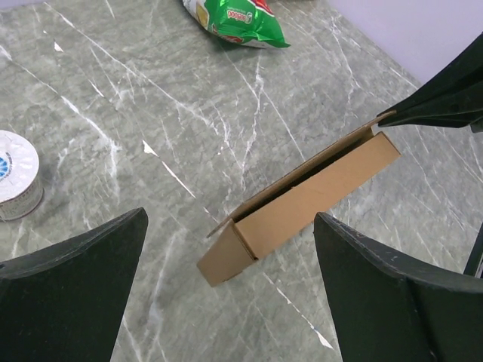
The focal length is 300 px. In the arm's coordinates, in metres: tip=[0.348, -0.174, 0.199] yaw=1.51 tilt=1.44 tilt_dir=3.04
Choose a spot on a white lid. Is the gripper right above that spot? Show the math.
White lid: at (19, 157)
Where the gripper would land: (183, 290)
Gap right in the image ≈ -0.158 m
Gap up in the image ≈ 0.083 m
Image right, in the arm's axes = (cos(yaw), sin(yaw)) = (cos(1.51), sin(1.51)) = (0.061, 0.998)
Image up, in the arm's axes = (-sin(yaw), cos(yaw)) = (-0.998, 0.061)
Move = gap right × image right + gap up × image up = -0.158 × (0.061, 0.998) + 0.083 × (-0.998, 0.061) = (-0.092, -0.153) m
New position = tip + move = (0.348, -0.174) + (-0.092, -0.153) = (0.256, -0.327) m
Length of the move = √((-0.092)² + (-0.153)²) = 0.179 m
Lined up (within 0.02 m)? 0.179 ≥ 0.02, so no
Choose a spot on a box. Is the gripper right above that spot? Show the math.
Box: at (281, 210)
Where the gripper would land: (183, 290)
Gap right in the image ≈ 0.052 m
Gap up in the image ≈ 0.035 m
Image right, in the arm's axes = (cos(yaw), sin(yaw)) = (cos(1.51), sin(1.51)) = (0.061, 0.998)
Image up, in the arm's axes = (-sin(yaw), cos(yaw)) = (-0.998, 0.061)
Move = gap right × image right + gap up × image up = 0.052 × (0.061, 0.998) + 0.035 × (-0.998, 0.061) = (-0.032, 0.054) m
New position = tip + move = (0.348, -0.174) + (-0.032, 0.054) = (0.316, -0.120) m
Length of the move = √((-0.032)² + 0.054²) = 0.063 m
Lined up (within 0.02 m)? 0.063 ≥ 0.02, so no
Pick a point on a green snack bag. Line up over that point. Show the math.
Green snack bag: at (240, 22)
Where the gripper would land: (183, 290)
Gap right in the image ≈ 0.031 m
Gap up in the image ≈ 0.362 m
Image right, in the arm's axes = (cos(yaw), sin(yaw)) = (cos(1.51), sin(1.51)) = (0.061, 0.998)
Image up, in the arm's axes = (-sin(yaw), cos(yaw)) = (-0.998, 0.061)
Move = gap right × image right + gap up × image up = 0.031 × (0.061, 0.998) + 0.362 × (-0.998, 0.061) = (-0.359, 0.053) m
New position = tip + move = (0.348, -0.174) + (-0.359, 0.053) = (-0.011, -0.121) m
Length of the move = √((-0.359)² + 0.053²) = 0.363 m
Already lined up (within 0.02 m)? 0.363 ≥ 0.02, so no
